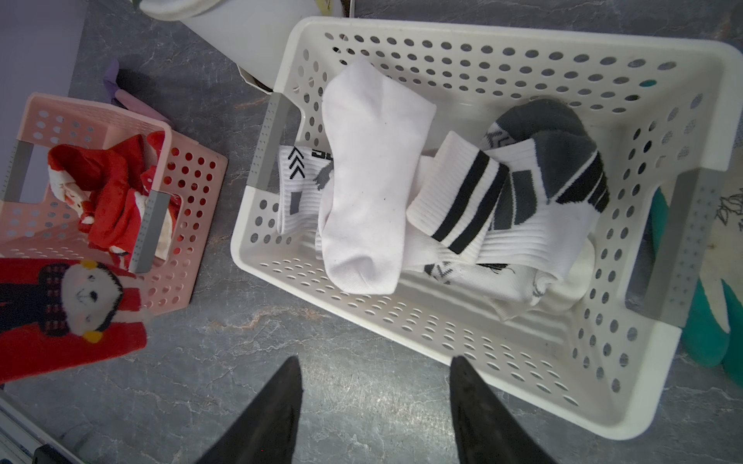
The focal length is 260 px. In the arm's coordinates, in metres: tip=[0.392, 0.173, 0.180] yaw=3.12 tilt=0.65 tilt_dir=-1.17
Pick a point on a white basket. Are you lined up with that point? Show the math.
White basket: at (654, 94)
Spot straight below the gripper: (422, 307)
Gap right in the image ≈ 0.159 m
Gap up in the image ≈ 0.142 m
Image right, in the arm's axes = (cos(yaw), sin(yaw)) = (cos(3.12), sin(3.12)) = (-1.000, 0.022)
Image up, in the arm's axes = (-sin(yaw), cos(yaw)) = (-0.022, -1.000)
Move = gap right × image right + gap up × image up = 0.159 × (-1.000, 0.022) + 0.142 × (-0.022, -1.000) = (-0.162, -0.139) m
Target = tip + move = (0.392, 0.173) + (-0.162, -0.139) = (0.230, 0.034) m
Distance to move = √((-0.162)² + (-0.139)²) = 0.213 m
Lined up (within 0.02 m)? 0.213 ≥ 0.02, so no
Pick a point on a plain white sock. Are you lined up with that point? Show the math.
Plain white sock: at (377, 116)
Spot straight below the gripper: (422, 307)
Gap right in the image ≈ -0.026 m
Gap up in the image ≈ 0.143 m
Image right, in the arm's axes = (cos(yaw), sin(yaw)) = (cos(3.12), sin(3.12)) = (-1.000, 0.022)
Image up, in the arm's axes = (-sin(yaw), cos(yaw)) = (-0.022, -1.000)
Move = gap right × image right + gap up × image up = -0.026 × (-1.000, 0.022) + 0.143 × (-0.022, -1.000) = (0.023, -0.144) m
Target = tip + move = (0.392, 0.173) + (0.023, -0.144) = (0.415, 0.029) m
Distance to move = √(0.023² + (-0.144)²) = 0.146 m
Lined up (within 0.02 m)? 0.146 ≥ 0.02, so no
